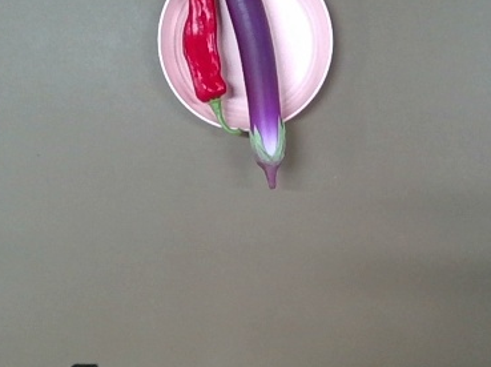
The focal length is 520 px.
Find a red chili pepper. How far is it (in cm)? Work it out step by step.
Pixel: (202, 23)
Opposite edges: (186, 61), (219, 55)
Size in the image = √((219 - 186)² + (61 - 55)²) = 34 px
Actual size ≈ 3.7 cm
Depth = focal length · actual size / size in the image = 520 · 3.7 / 34 = 56.6 cm
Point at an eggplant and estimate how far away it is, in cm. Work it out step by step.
Pixel: (244, 0)
Opposite edges: (243, 75), (276, 69)
Size in the image = √((276 - 243)² + (75 - 69)²) = 34 px
Actual size ≈ 3.6 cm
Depth = focal length · actual size / size in the image = 520 · 3.6 / 34 = 55.1 cm
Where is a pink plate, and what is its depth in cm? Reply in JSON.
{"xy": [300, 20], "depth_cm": 59.2}
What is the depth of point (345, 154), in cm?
62.5
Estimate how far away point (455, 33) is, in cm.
59.3
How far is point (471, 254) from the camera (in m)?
0.643
